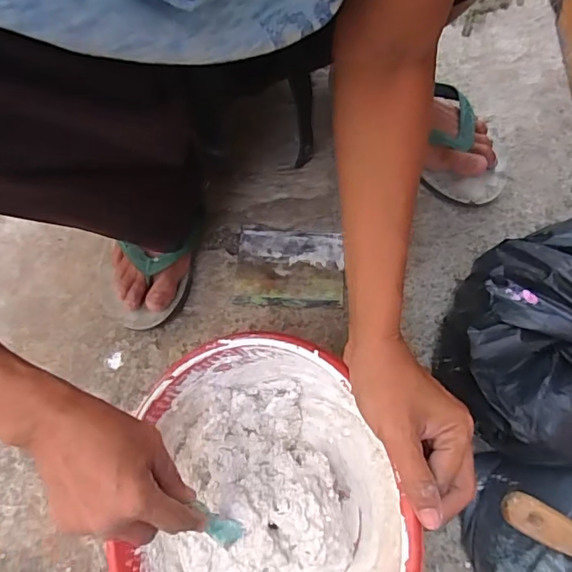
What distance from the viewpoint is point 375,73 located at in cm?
34.8

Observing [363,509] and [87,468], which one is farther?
[363,509]

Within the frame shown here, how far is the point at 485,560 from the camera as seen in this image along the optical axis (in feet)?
1.413

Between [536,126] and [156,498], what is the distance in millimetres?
580

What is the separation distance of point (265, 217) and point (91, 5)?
0.377 metres

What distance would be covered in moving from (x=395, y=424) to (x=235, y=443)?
0.598 feet

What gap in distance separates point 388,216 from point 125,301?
0.303 metres

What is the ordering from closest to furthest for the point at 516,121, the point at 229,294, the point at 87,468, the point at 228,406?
the point at 87,468 → the point at 228,406 → the point at 229,294 → the point at 516,121

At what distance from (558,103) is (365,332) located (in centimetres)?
47.2

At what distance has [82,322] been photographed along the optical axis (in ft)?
1.829

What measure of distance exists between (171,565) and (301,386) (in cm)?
18.8

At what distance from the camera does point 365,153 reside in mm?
353

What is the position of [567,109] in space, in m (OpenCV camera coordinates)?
(0.346, -0.218, 0.613)

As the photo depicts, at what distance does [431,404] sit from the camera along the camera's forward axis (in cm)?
32.6

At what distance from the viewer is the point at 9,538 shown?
48.8 centimetres

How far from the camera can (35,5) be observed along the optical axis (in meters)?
0.189

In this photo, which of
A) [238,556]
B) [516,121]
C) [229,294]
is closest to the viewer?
[238,556]

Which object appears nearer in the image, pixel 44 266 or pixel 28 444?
pixel 28 444

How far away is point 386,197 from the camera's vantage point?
35.0cm

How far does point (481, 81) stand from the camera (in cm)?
63.8

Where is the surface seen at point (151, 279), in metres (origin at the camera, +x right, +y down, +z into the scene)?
(-0.142, -0.007, 0.534)

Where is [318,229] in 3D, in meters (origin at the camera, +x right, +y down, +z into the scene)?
(0.037, -0.065, 0.573)

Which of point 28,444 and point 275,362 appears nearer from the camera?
point 28,444
